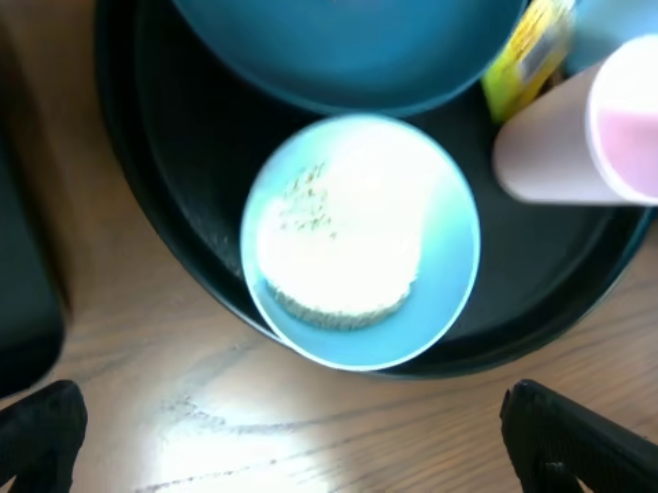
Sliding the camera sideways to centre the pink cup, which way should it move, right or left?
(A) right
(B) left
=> (A)
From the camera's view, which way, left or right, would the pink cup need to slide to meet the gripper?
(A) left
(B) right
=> (A)
